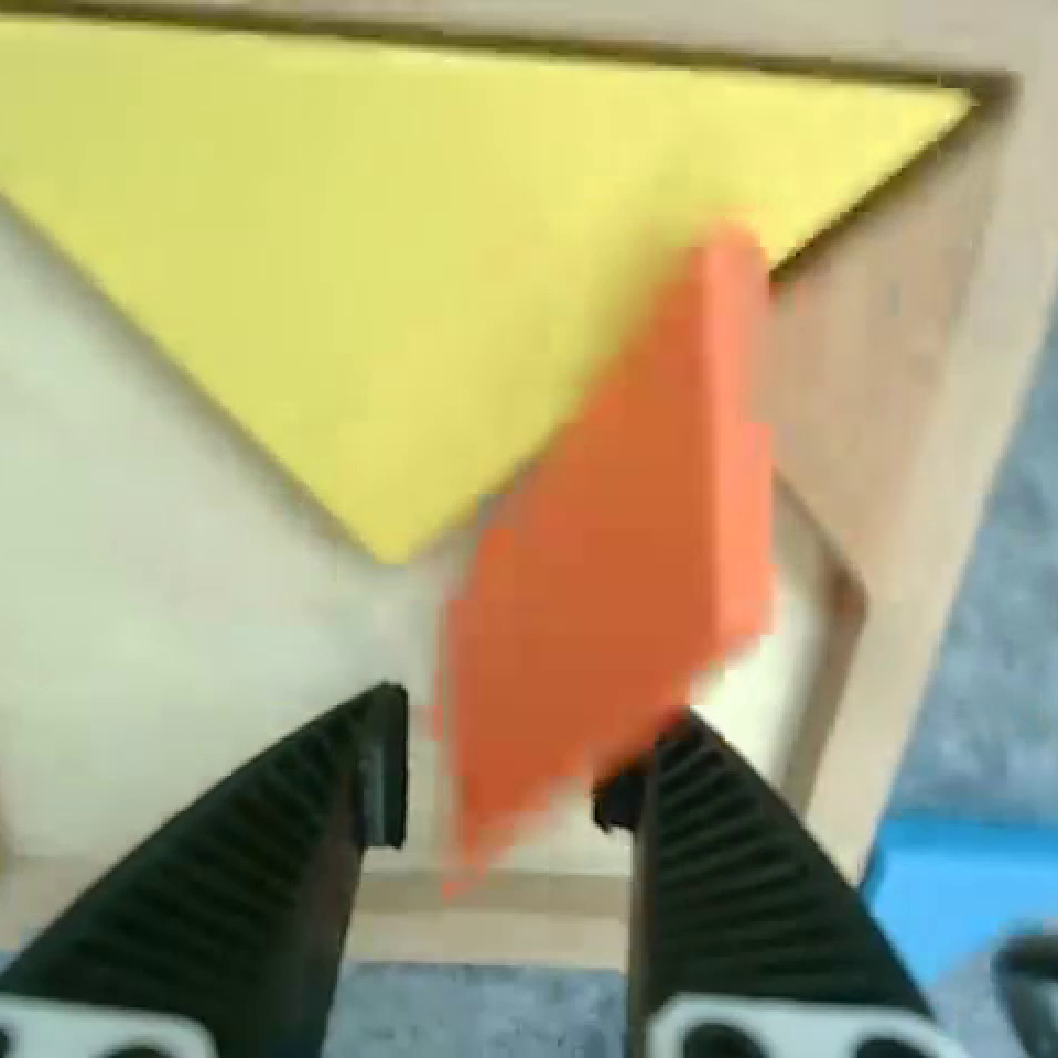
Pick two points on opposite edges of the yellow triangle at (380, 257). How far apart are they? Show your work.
Real size ~ 4.1 cm
Edges: (359, 541), (397, 44)
Size in the image = sqrt((397 - 359)**2 + (541 - 44)**2) = 498 px
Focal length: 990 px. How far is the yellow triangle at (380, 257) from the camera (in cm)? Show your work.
Distance = focal length * real size / size in the image = 990 * 4.1 / 498 = 8.2 cm
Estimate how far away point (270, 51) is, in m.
0.07
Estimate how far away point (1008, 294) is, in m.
0.08
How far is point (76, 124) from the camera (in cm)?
7.5
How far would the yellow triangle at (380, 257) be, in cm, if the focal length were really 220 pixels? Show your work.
Distance = focal length * real size / size in the image = 220 * 4.1 / 498 = 1.8 cm
